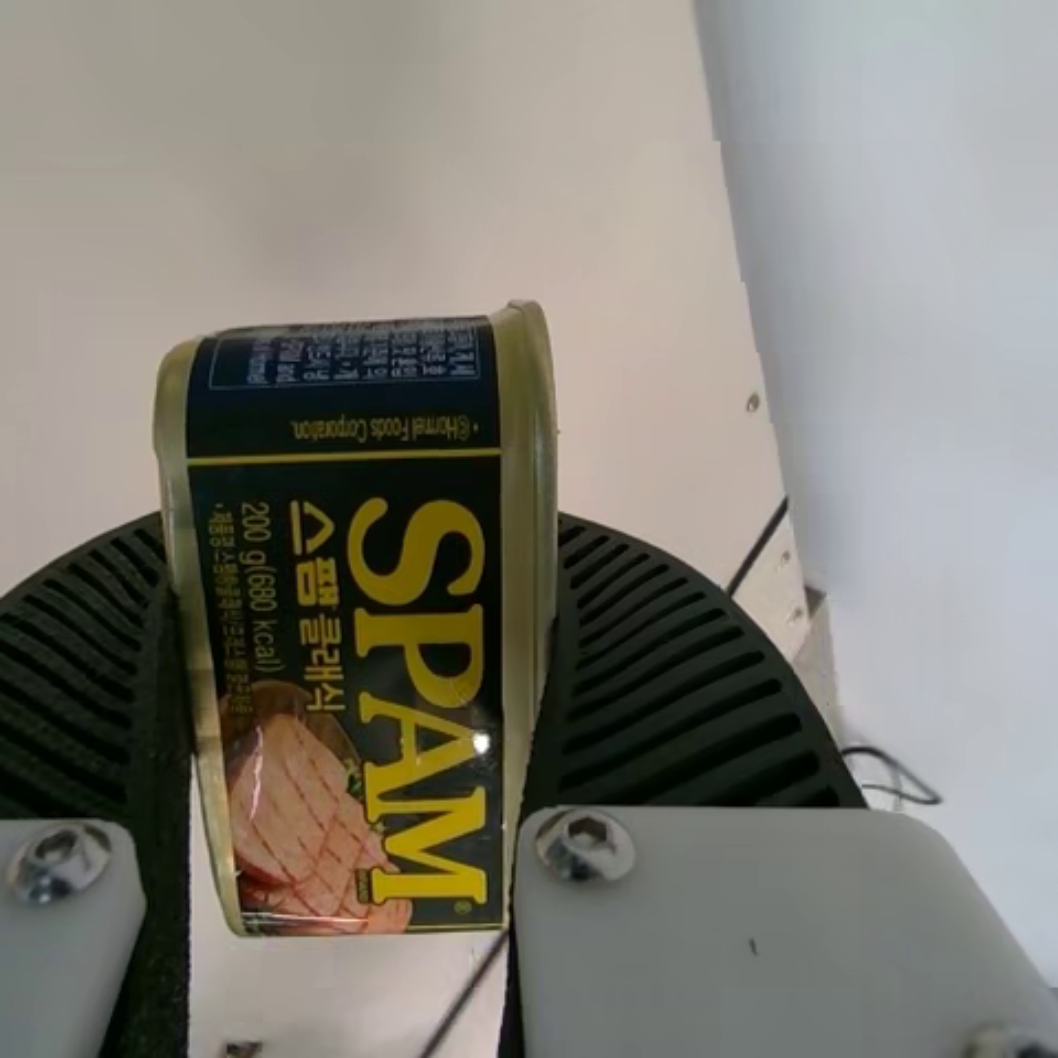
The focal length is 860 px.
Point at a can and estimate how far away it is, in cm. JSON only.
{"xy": [358, 472], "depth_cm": 10.5}
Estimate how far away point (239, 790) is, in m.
0.116
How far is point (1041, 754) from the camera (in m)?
0.913
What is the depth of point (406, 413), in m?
0.105
